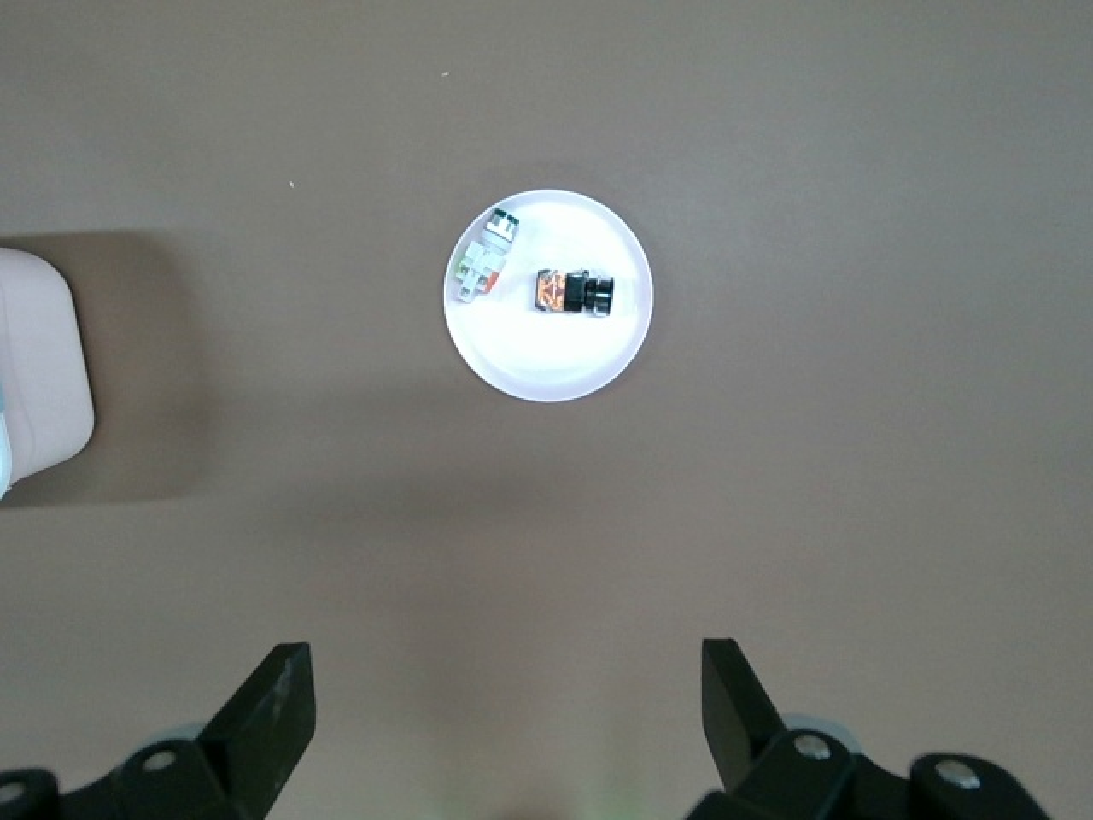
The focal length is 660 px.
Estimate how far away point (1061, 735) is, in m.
0.65
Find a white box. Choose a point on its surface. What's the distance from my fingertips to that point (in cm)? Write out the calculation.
Where the fingertips would meet: pixel (506, 653), depth: about 16.4 cm
White box: pixel (46, 414), depth: about 55.8 cm
Ahead = object depth - fingertip depth = 55.8 - 16.4 = 39.4 cm
Right of the fingertips: about -41.9 cm
Down from the fingertips: about -5.8 cm
Straight-line distance = sqrt(ahead^2 + right^2 + down^2) = sqrt(39.4^2 + (-41.9)^2 + (-5.8)^2) = 57.8 cm
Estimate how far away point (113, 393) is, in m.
0.63
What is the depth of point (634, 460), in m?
0.62
